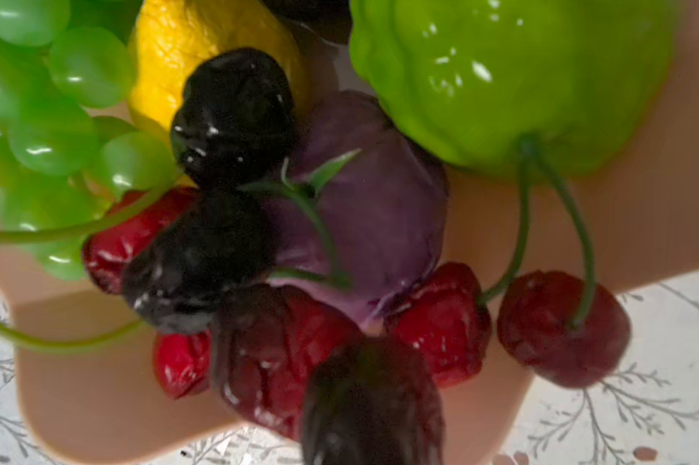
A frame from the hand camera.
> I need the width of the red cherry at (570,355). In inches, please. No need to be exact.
1 in.
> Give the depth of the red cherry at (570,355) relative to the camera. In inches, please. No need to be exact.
4 in.
